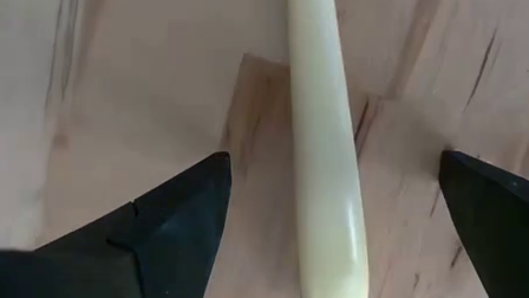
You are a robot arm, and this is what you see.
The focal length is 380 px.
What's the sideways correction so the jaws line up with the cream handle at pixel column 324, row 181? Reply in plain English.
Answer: 0.6 centimeters left to line up with the cream handle at pixel column 324, row 181.
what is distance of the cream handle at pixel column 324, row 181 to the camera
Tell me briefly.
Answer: 9.8 centimeters, roughly.
